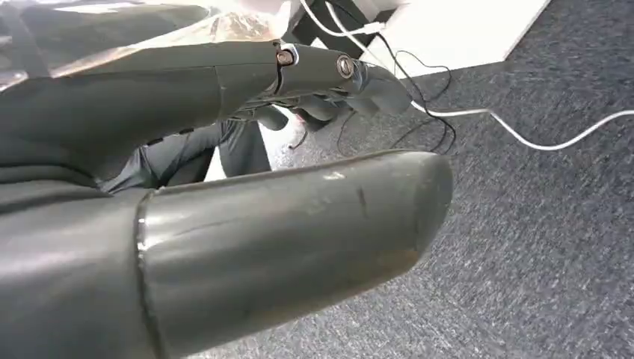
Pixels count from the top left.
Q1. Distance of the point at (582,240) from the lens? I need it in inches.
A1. 19.9

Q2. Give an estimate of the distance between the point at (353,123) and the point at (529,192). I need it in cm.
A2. 65.1

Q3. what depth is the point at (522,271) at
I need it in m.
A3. 0.538

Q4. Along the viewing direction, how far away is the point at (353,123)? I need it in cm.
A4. 114.1

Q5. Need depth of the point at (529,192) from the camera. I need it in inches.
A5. 23.7

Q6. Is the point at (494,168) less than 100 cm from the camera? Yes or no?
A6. yes

